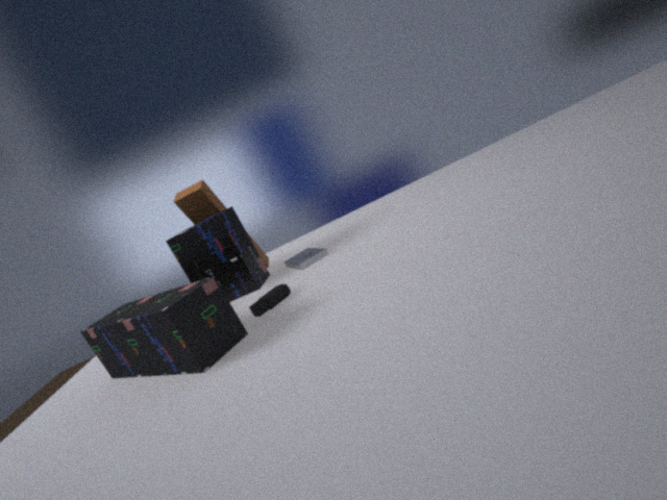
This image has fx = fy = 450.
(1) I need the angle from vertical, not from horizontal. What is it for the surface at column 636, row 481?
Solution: 90 degrees.
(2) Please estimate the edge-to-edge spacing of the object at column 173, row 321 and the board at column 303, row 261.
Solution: 17.2 cm.
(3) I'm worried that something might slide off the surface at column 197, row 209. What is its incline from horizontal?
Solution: 65 degrees.
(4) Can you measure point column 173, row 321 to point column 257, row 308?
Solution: 12.0 cm.
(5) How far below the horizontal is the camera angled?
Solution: 13 degrees.
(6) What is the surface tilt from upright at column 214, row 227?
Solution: 0 degrees.
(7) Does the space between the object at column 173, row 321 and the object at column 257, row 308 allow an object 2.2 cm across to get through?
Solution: Yes.
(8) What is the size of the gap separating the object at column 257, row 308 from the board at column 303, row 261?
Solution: 8.4 cm.
